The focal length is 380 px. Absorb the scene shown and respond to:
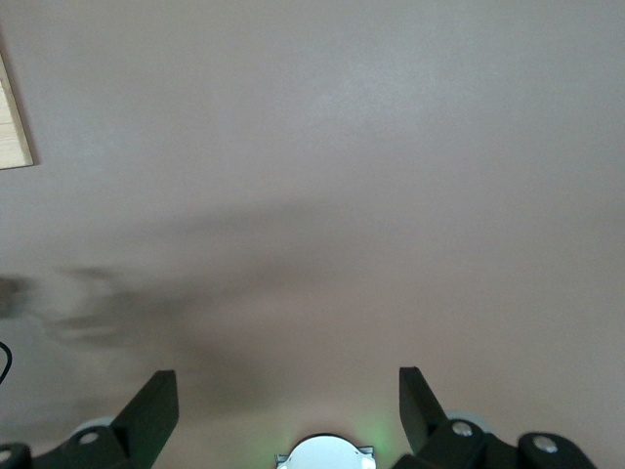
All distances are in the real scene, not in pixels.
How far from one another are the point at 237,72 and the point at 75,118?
26.0cm

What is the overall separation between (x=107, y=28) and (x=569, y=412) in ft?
3.29

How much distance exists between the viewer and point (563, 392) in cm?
67.8

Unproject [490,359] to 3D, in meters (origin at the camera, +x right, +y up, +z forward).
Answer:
(0.311, -0.217, 0.664)

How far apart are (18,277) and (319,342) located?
1.727 ft

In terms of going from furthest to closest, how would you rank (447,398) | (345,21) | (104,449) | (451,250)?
(447,398) > (451,250) > (345,21) > (104,449)

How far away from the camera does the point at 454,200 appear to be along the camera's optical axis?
0.60 metres

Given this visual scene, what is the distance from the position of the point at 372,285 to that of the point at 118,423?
542 millimetres

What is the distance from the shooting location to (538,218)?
1.976 ft

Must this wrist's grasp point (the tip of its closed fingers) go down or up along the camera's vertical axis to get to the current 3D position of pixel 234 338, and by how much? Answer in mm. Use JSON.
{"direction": "down", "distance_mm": 119}

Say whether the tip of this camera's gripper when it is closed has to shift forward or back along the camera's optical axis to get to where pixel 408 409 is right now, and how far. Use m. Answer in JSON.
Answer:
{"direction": "back", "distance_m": 0.029}

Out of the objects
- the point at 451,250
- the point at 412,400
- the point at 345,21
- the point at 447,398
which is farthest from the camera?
the point at 447,398

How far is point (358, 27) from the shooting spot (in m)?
0.54

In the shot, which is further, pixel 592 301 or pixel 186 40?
pixel 592 301

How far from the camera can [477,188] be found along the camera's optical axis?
592 mm

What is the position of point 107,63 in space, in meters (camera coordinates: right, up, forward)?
(-0.306, 0.256, 0.553)

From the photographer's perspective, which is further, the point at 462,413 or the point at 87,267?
the point at 462,413

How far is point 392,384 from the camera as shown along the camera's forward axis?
2.225 feet

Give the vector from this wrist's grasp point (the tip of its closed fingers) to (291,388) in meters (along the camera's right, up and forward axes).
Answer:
(-0.031, -0.216, 0.519)

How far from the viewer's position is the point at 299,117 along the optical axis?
0.57 meters

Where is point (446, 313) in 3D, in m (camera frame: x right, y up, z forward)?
(0.225, -0.132, 0.644)

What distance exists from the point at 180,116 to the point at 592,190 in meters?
0.65

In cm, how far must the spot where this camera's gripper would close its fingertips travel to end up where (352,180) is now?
45.7

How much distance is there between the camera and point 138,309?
2.127 ft

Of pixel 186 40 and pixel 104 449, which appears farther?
pixel 186 40

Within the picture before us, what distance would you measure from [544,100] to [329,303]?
1.498ft

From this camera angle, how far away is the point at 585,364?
664 millimetres
